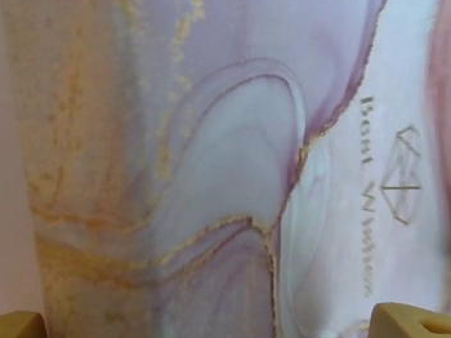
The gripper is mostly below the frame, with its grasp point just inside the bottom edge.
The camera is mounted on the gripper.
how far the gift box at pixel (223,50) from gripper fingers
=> 0.053m
